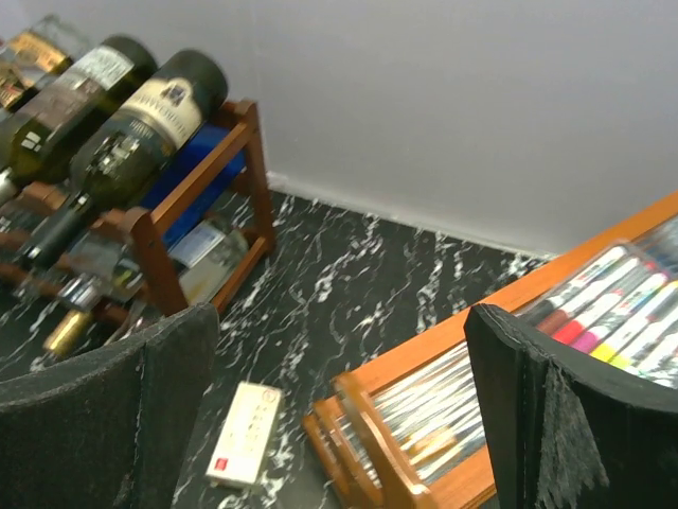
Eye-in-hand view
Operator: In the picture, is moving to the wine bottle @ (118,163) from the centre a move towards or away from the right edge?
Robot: Away from
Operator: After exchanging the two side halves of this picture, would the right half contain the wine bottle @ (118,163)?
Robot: Yes
